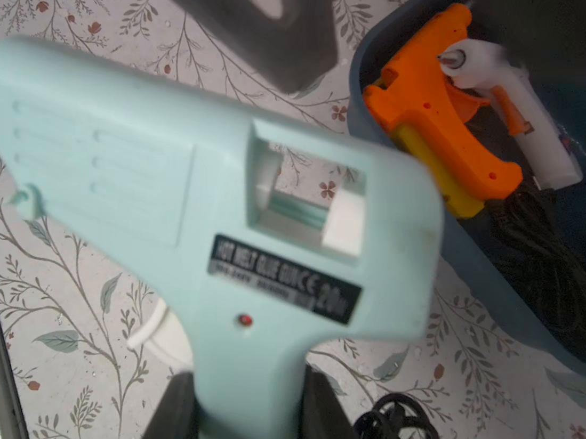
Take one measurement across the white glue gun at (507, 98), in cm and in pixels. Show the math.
Real size ~ 13.0 cm
Endpoints: (459, 41), (576, 182)
Size in pixels = sqrt((576 - 459)**2 + (182 - 41)**2) = 183 px
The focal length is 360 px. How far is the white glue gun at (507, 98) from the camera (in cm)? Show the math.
Distance = focal length * real size / size in pixels = 360 * 13.0 / 183 = 25.6 cm
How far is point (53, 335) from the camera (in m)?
0.27
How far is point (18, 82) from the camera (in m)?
0.07
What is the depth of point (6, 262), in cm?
28.2
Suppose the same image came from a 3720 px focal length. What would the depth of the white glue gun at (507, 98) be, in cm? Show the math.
Distance = focal length * real size / size in pixels = 3720 * 13.0 / 183 = 264.3 cm
